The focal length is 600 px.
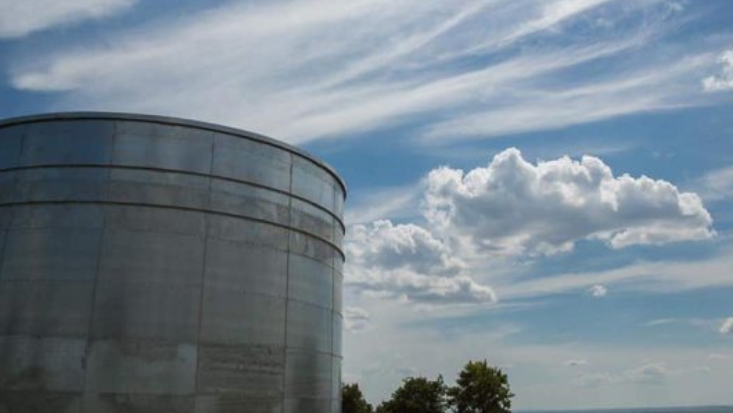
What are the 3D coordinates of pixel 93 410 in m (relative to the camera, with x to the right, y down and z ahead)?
(-7.25, 5.42, 15.66)

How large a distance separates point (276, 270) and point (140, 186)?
506cm

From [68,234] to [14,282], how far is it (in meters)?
1.98

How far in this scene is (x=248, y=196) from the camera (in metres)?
19.4

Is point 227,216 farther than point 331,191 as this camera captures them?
No

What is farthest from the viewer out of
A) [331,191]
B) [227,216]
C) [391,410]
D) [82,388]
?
[391,410]

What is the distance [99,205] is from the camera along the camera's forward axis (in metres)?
17.3

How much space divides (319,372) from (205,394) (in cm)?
476

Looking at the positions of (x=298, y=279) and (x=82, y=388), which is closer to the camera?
(x=82, y=388)

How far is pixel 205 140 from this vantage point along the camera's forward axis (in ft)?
62.0

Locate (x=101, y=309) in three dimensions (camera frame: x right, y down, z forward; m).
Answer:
(-7.37, 2.87, 16.44)

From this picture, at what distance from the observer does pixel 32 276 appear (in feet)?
54.8

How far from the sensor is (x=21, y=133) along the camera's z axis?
18.5 m

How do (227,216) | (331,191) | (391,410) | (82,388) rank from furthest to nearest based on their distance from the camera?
(391,410)
(331,191)
(227,216)
(82,388)

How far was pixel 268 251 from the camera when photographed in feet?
64.2

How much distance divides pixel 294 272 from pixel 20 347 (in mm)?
8372

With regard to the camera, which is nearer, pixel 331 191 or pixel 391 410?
pixel 331 191

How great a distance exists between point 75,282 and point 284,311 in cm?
641

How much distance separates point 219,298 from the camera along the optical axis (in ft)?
59.0

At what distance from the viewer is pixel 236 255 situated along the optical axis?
18.6 metres

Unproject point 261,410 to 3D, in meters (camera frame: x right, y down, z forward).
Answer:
(-3.20, 6.17, 18.02)

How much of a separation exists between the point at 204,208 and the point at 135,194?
2.06 metres

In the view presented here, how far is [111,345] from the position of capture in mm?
16234
